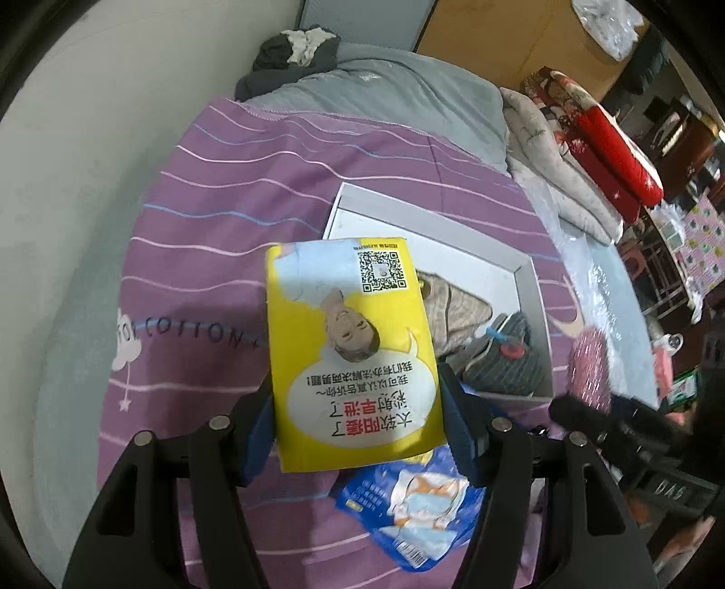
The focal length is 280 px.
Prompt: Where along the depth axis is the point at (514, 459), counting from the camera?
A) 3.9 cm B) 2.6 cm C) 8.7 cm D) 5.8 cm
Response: D

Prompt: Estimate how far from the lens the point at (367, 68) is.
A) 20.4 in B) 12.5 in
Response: A

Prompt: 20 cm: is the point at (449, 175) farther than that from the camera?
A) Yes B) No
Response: A

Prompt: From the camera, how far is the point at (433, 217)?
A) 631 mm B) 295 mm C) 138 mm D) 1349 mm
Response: B

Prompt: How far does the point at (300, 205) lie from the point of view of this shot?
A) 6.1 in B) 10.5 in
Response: B

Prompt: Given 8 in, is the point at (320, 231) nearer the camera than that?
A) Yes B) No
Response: B

